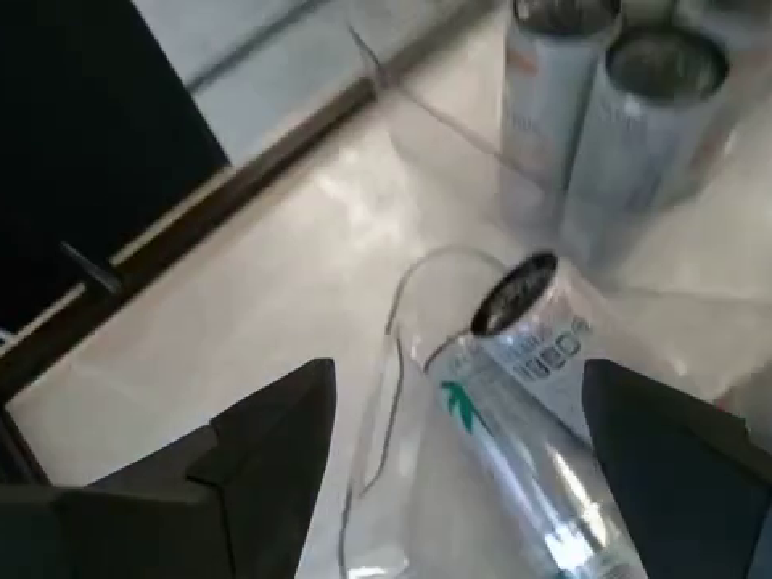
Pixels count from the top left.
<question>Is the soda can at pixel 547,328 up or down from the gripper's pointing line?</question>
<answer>Down.</answer>
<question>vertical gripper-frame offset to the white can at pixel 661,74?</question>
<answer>2.7 inches up.</answer>
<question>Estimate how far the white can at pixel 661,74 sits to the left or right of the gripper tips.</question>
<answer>3.7 inches to the right.</answer>
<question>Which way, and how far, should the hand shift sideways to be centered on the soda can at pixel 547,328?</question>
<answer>1.6 inches to the right.</answer>
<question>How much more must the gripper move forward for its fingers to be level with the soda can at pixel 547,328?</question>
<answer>3.9 inches.</answer>
